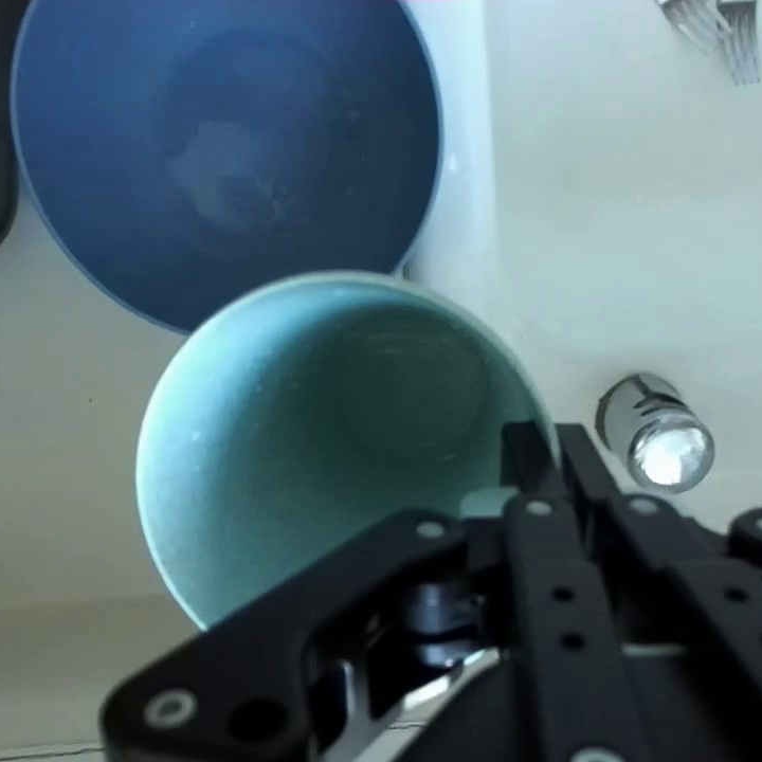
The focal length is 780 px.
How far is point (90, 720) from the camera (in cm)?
38.2
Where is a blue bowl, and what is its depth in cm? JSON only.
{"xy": [225, 120], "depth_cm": 36.8}
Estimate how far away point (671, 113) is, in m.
0.534
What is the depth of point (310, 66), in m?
0.358
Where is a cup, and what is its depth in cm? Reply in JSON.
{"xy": [291, 472], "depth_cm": 22.8}
